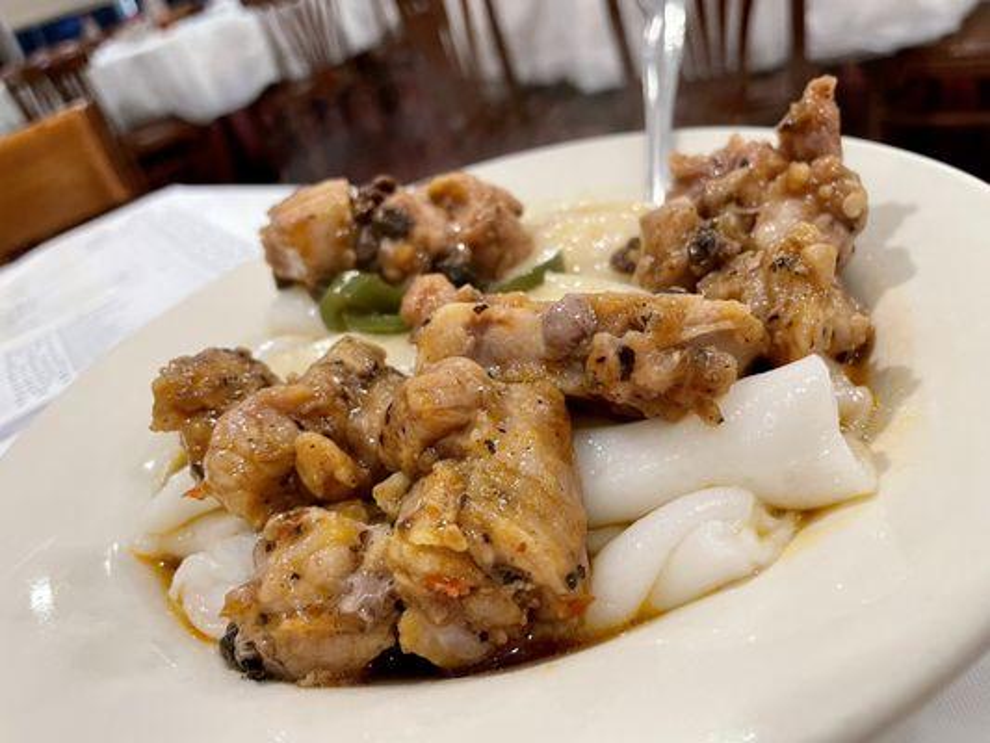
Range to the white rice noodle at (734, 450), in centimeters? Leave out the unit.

28.3

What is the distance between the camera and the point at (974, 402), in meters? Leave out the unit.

0.270

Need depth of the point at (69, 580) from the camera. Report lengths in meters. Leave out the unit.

0.317

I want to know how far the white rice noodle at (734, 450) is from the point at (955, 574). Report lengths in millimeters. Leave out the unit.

60

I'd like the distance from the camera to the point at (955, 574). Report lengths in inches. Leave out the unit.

9.2

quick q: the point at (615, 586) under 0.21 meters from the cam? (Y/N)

N

